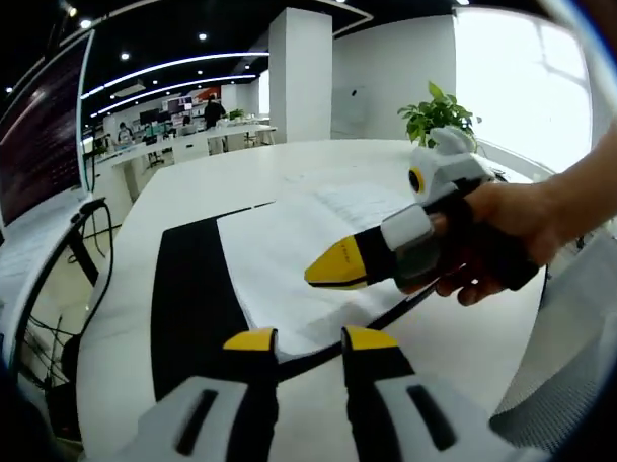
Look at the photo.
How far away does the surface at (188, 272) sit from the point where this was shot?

25.1 centimeters

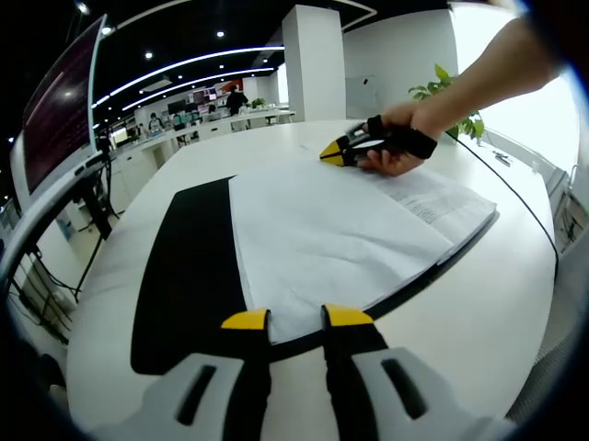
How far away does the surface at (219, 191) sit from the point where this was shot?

29.5 centimeters

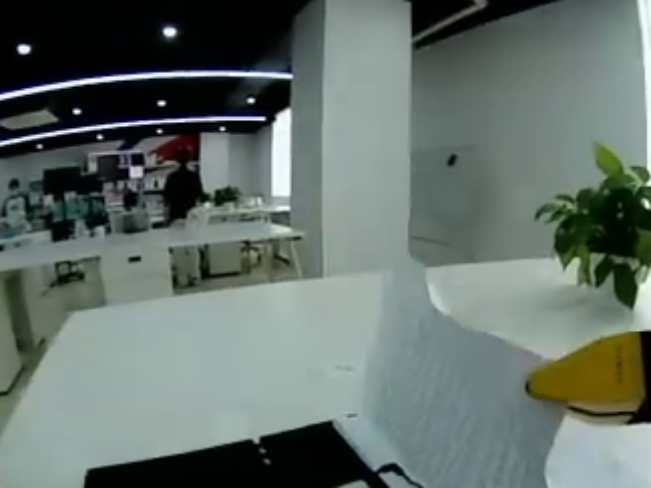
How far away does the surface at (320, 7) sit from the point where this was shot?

285.9 centimeters

